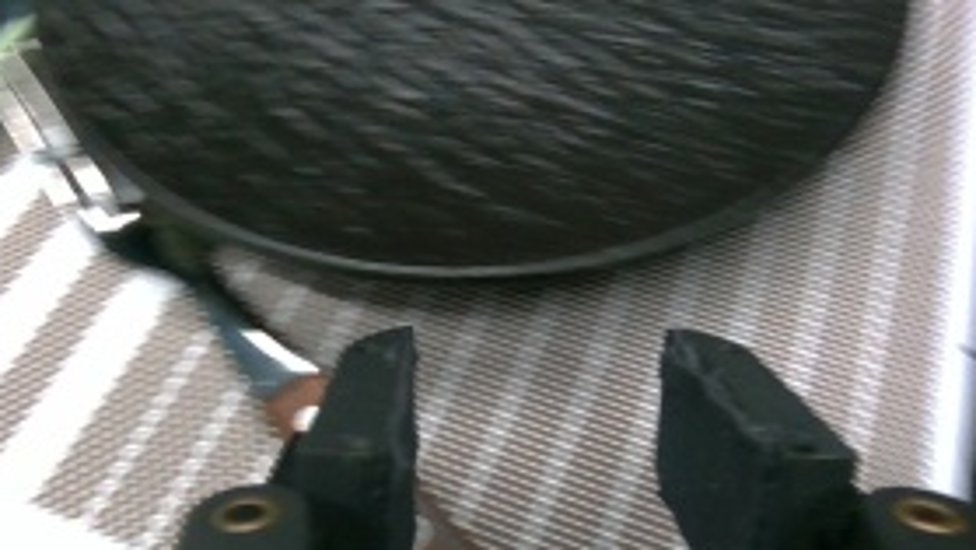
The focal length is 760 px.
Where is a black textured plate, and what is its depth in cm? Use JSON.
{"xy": [407, 99], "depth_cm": 17.1}
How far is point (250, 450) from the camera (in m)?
0.143
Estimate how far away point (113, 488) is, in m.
0.140
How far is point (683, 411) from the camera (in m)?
0.091
